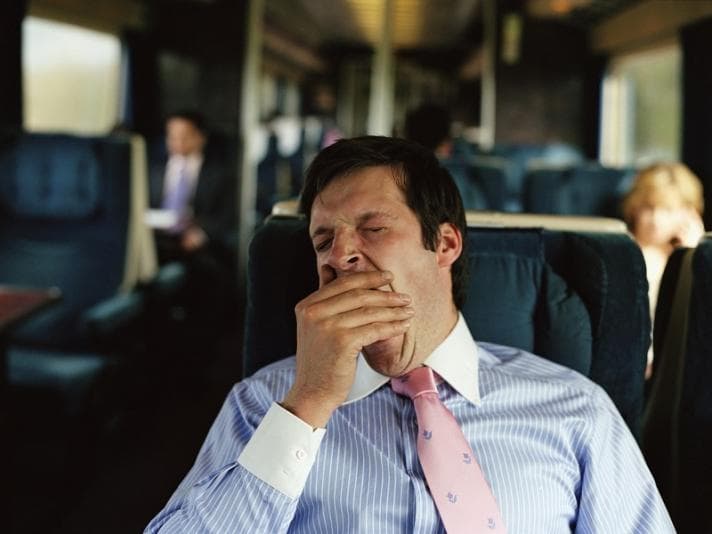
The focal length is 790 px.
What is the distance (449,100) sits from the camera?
15.6 metres

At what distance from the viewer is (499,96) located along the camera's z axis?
316 inches

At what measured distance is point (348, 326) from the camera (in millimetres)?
1042

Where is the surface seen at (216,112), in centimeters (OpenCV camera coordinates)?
(-101, -112, 571)

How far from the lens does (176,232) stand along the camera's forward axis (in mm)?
4473

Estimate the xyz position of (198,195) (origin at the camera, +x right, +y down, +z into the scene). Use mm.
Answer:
(-953, -433, 4770)

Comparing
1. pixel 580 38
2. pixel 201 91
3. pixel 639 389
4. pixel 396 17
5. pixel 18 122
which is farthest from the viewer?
pixel 396 17

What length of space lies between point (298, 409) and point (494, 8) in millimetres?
7513

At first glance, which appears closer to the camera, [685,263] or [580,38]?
[685,263]

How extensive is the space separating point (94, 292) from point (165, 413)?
0.78 m

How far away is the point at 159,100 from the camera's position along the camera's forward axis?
235 inches

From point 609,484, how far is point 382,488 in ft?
1.15

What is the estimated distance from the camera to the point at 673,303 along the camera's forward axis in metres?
1.65

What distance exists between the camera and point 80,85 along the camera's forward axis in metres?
5.36

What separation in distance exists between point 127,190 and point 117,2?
2.90 m

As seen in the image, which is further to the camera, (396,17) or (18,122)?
(396,17)

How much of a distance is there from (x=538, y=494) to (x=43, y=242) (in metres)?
2.44

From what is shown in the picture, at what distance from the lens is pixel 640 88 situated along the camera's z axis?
6.60m

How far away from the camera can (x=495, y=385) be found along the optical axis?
50.1 inches

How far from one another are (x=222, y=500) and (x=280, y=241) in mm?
520

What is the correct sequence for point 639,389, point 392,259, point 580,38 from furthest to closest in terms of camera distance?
point 580,38, point 639,389, point 392,259

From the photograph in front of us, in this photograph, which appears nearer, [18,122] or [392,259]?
[392,259]

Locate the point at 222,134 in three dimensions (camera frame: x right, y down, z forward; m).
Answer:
(-0.83, -0.82, 4.91)
